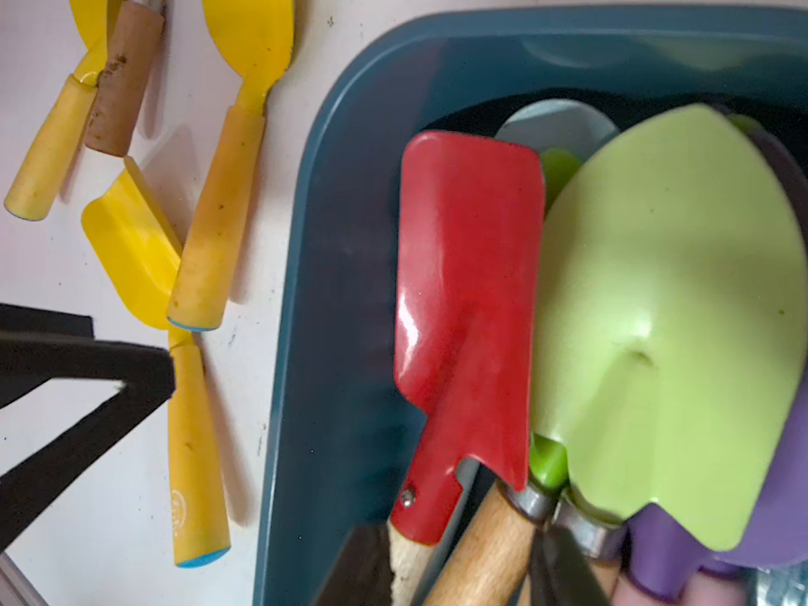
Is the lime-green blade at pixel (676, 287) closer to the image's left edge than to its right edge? no
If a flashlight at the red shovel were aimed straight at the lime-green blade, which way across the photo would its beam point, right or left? right
